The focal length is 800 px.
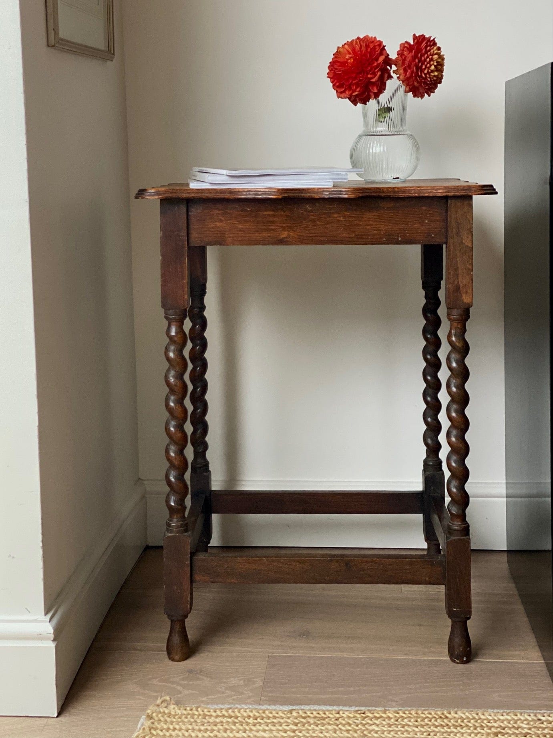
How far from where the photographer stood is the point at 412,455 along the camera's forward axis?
184 centimetres

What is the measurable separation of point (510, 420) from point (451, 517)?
0.44 metres

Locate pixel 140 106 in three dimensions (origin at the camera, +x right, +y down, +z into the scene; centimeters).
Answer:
(-30, -58, 179)

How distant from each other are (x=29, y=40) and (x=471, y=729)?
3.91ft

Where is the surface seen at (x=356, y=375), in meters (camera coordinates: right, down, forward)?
(0.18, 0.02, 1.83)

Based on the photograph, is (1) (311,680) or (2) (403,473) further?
(2) (403,473)

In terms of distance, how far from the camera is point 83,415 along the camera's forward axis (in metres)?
1.45

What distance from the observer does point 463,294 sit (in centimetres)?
129

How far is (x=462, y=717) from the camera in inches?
47.1

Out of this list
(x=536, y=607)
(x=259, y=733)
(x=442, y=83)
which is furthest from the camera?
(x=442, y=83)

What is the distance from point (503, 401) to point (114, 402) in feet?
2.84

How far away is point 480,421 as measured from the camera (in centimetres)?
183

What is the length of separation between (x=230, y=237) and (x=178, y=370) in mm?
238

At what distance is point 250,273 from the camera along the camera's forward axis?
1.82m

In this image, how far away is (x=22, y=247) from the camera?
3.85 ft

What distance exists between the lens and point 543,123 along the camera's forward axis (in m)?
1.29

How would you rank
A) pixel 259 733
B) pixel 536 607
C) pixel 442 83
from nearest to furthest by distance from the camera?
pixel 259 733, pixel 536 607, pixel 442 83

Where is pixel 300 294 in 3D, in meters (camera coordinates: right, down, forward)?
(0.05, -0.17, 1.82)

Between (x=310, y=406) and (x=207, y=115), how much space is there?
691 mm

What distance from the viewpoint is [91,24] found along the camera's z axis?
150 cm

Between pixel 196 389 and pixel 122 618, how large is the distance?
0.47 meters

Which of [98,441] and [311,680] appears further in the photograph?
[98,441]

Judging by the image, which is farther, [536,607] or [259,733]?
[536,607]
